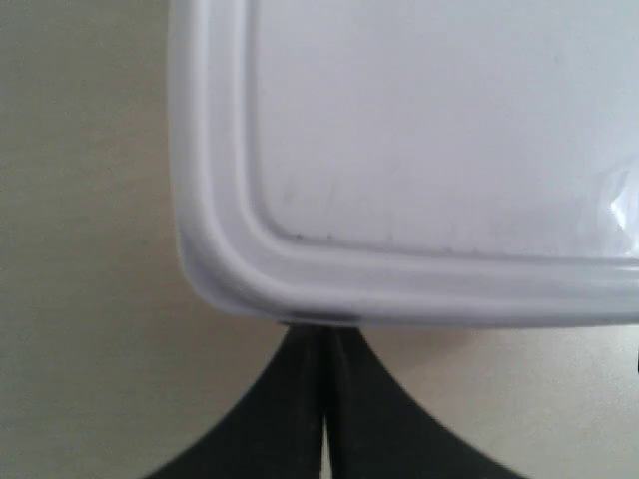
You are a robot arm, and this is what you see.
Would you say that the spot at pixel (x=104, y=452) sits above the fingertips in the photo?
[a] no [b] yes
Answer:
[a]
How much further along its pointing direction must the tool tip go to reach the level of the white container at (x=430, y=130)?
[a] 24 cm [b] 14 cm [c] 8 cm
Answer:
[c]
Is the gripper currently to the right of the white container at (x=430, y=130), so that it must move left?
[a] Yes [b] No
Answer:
[b]
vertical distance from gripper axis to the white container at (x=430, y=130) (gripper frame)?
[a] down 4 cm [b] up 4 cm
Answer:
[b]
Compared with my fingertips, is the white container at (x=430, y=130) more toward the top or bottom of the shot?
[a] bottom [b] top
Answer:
[b]
